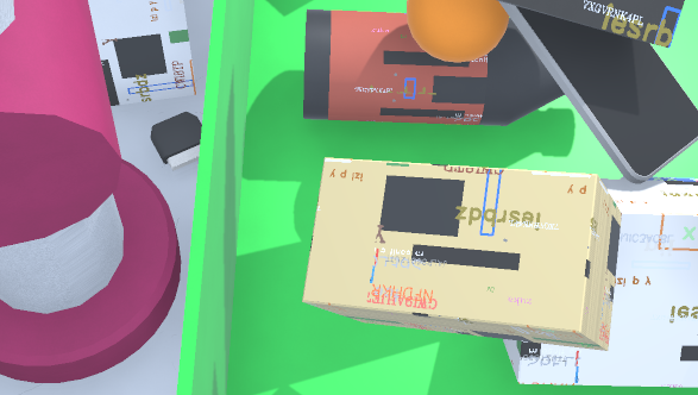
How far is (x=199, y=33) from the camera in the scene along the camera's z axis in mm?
733

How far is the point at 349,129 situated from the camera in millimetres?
698

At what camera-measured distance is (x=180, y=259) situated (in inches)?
25.31

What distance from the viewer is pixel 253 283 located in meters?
0.645

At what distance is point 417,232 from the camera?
480 mm

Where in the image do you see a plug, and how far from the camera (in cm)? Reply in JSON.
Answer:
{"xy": [177, 139], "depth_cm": 68.1}

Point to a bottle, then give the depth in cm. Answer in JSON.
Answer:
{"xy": [412, 80], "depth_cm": 65.0}

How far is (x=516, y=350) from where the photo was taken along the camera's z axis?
0.581 m

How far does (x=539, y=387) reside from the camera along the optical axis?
62.0 centimetres

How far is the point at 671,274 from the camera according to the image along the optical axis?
1.831 feet

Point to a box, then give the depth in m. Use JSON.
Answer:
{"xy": [466, 250], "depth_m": 0.470}
